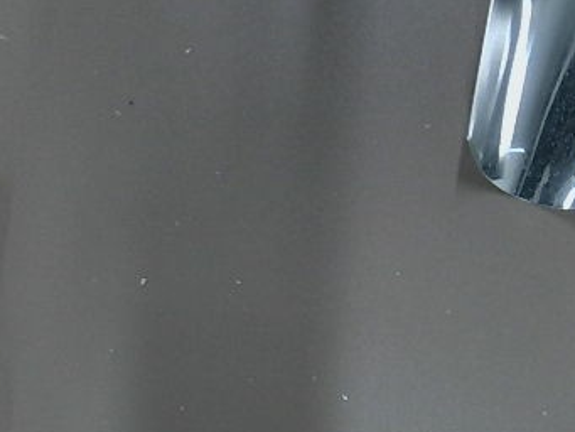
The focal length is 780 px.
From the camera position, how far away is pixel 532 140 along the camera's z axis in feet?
1.032

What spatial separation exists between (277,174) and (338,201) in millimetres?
29

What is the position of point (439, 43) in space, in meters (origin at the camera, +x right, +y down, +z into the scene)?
(0.065, -0.073, 0.336)

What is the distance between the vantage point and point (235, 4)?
34.7 centimetres

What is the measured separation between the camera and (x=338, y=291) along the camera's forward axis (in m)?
0.340

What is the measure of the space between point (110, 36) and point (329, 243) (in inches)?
5.29

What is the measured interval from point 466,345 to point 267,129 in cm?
12.8

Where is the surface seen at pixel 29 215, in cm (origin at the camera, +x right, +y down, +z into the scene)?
(-11.7, 0.0, 35.7)

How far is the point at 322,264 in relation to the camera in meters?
0.341

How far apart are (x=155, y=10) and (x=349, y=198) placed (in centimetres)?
11.9

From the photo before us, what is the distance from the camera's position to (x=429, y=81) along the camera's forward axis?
33.6 cm

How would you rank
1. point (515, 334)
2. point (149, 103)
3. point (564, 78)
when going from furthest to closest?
point (149, 103) > point (515, 334) > point (564, 78)

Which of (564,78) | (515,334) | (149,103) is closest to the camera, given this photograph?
(564,78)

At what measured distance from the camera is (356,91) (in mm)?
340

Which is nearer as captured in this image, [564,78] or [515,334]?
[564,78]

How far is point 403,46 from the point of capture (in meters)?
0.338

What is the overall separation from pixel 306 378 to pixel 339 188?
0.085 meters

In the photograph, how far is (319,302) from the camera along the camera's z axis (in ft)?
1.117

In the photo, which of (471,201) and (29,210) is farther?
(29,210)

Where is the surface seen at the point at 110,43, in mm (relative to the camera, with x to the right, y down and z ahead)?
(-79, -77, 354)

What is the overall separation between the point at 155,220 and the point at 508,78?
0.161 meters

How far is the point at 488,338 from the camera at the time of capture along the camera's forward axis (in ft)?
1.087

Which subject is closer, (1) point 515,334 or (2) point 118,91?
(1) point 515,334
